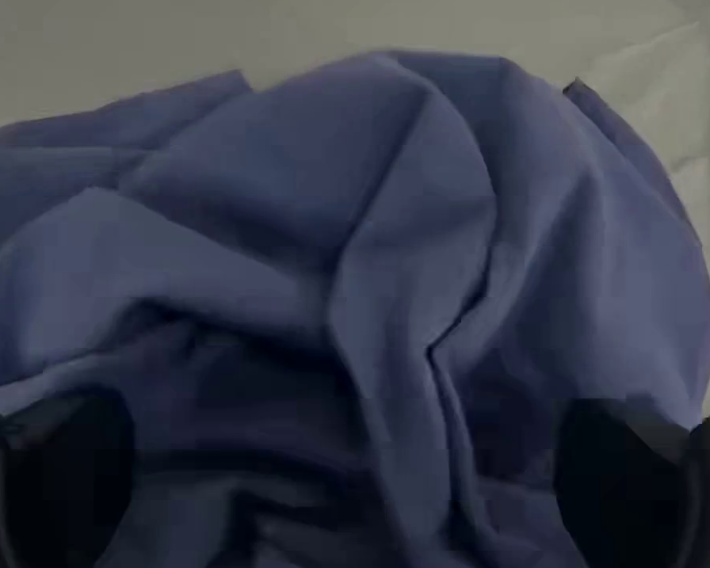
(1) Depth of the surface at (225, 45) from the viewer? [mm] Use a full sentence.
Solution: The distance between the camera and the surface at (225, 45) comes out to 188 millimetres.
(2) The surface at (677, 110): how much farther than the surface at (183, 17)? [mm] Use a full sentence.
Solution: Seen from the camera, the surface at (677, 110) lies further off than the surface at (183, 17) by about 62 millimetres.
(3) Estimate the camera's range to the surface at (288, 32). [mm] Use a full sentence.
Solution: Looking through the camera, the surface at (288, 32) is about 201 millimetres away.
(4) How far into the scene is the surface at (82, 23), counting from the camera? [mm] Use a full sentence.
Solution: The surface at (82, 23) sits 177 millimetres from the camera.
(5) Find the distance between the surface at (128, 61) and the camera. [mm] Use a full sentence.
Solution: In this image, the depth of the surface at (128, 61) is roughly 172 millimetres.
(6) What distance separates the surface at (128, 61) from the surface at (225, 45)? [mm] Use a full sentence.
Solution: The real-world distance between the surface at (128, 61) and the surface at (225, 45) is approximately 48 millimetres.
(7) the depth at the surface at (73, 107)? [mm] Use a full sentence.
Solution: From the viewpoint of this photo, the surface at (73, 107) is 156 millimetres away.
